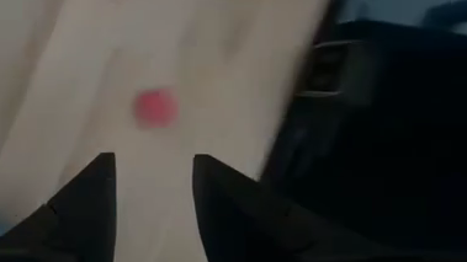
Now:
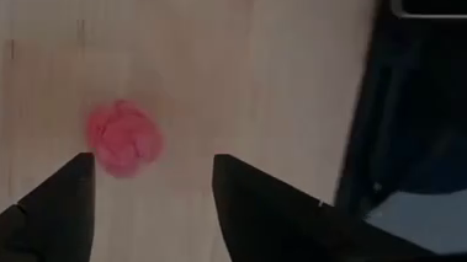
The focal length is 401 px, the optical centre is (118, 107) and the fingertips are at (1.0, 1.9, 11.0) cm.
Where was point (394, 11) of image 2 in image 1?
[302, 88]
